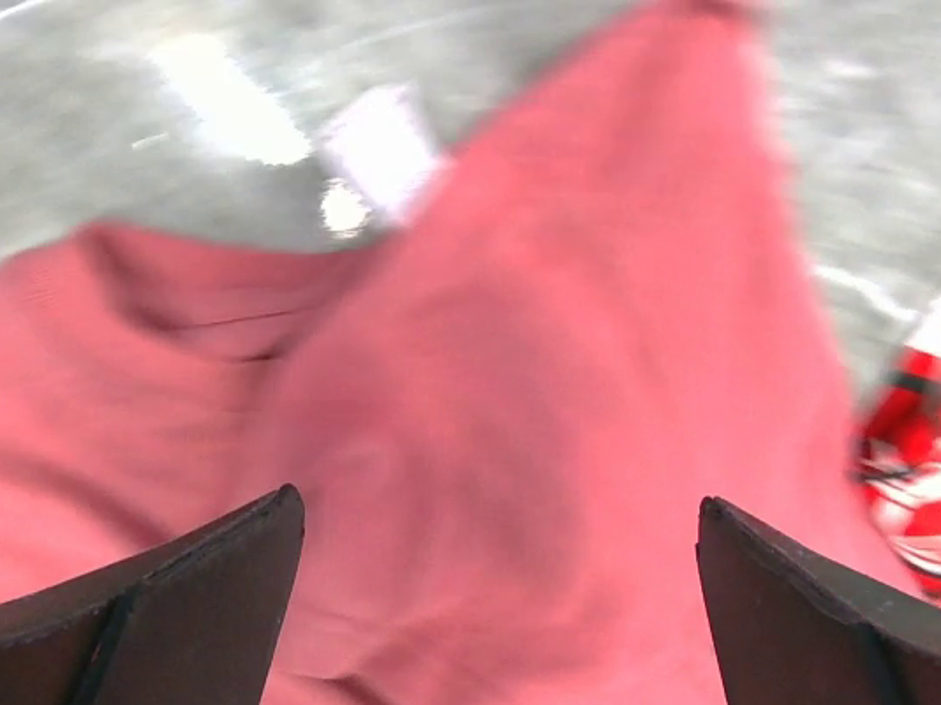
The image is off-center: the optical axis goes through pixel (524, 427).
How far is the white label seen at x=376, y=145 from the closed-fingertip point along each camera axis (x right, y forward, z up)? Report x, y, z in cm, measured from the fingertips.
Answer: (-3.9, 5.8, 10.3)
